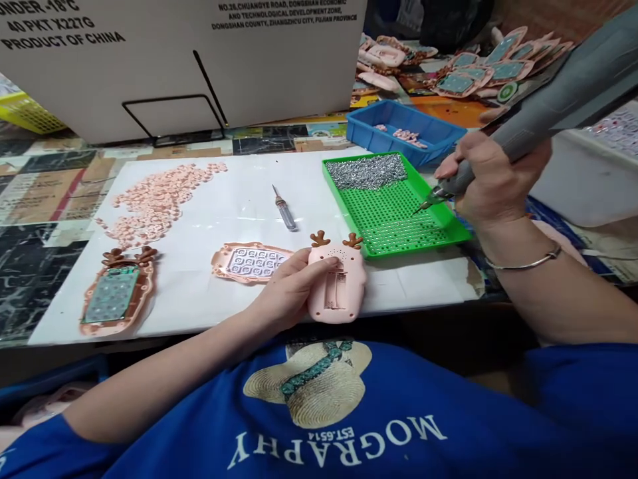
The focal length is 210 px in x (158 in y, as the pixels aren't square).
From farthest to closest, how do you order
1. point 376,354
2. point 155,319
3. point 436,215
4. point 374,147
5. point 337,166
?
point 374,147 > point 337,166 > point 436,215 > point 155,319 > point 376,354

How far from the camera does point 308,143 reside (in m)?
0.445

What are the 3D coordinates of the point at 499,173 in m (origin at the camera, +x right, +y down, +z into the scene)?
(0.145, -0.070, 0.172)

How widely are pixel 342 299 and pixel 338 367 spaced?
0.265ft

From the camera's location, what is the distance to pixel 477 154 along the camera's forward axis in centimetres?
16.9

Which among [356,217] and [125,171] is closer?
[356,217]

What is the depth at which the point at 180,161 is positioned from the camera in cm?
40.8

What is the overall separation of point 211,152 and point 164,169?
0.329ft

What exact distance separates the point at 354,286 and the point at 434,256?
0.496ft

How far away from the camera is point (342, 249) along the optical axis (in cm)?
25.5

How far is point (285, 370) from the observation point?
200 mm

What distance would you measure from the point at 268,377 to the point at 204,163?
45.5 cm

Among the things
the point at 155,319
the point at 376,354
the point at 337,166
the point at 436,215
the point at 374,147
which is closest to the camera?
the point at 376,354

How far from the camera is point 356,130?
419 millimetres

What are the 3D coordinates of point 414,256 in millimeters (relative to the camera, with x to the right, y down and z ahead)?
(138, 32, 306)

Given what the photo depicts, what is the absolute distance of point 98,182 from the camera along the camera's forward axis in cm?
38.4

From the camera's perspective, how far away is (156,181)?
1.229 feet

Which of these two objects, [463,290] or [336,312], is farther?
[463,290]

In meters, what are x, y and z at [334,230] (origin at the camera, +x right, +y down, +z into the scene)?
(0.025, -0.019, 0.333)

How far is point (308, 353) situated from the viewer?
0.219 metres

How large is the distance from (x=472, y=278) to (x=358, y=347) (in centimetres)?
20.1

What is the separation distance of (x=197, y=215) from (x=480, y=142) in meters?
0.371
